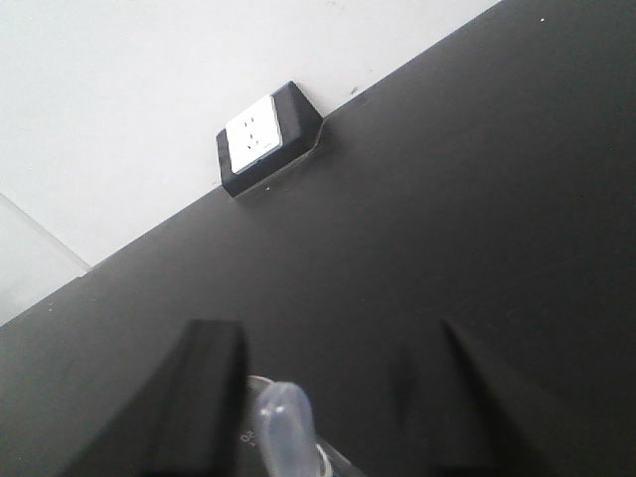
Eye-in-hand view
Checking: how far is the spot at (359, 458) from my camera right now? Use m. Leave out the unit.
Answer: 0.238
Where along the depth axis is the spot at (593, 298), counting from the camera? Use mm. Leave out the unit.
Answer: 206
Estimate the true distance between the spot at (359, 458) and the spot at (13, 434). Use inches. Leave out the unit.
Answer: 18.3
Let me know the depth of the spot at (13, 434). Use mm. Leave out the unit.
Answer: 526
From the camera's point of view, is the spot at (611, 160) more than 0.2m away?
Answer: Yes
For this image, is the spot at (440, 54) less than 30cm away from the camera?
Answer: No
